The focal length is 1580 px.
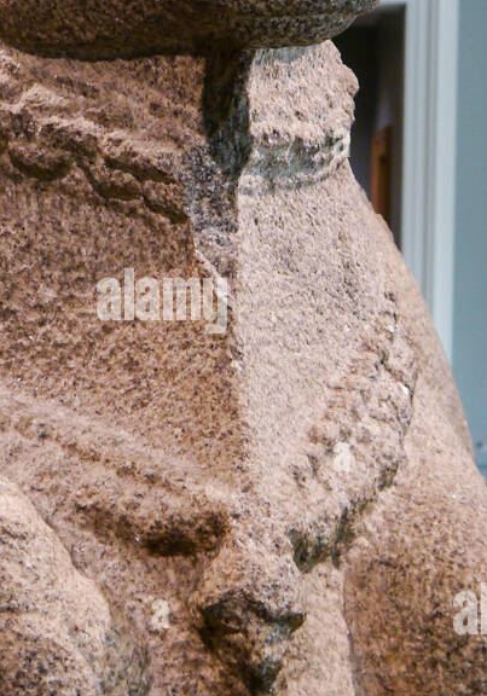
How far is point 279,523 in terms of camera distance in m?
1.75

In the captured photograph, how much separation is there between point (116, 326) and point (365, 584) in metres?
0.42

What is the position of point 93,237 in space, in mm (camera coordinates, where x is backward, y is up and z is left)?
(-1858, 130, 177)

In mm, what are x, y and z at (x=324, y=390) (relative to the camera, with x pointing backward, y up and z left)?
(-1919, -52, -97)

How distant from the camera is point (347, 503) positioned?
6.04 feet

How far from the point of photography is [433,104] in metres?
6.11

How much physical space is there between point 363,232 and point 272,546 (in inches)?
21.6

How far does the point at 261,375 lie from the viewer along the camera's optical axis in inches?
72.1

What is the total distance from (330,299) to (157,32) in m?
0.40

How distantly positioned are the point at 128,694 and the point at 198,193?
57 cm

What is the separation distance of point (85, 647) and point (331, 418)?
16.7 inches

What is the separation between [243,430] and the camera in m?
1.77

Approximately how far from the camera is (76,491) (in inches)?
70.1

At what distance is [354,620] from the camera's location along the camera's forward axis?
1.84 meters

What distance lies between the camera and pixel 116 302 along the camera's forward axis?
1.85 metres

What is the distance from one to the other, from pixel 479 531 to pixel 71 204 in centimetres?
61

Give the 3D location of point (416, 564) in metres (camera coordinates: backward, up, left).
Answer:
(-1.82, -0.25, -0.20)

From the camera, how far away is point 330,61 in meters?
2.06
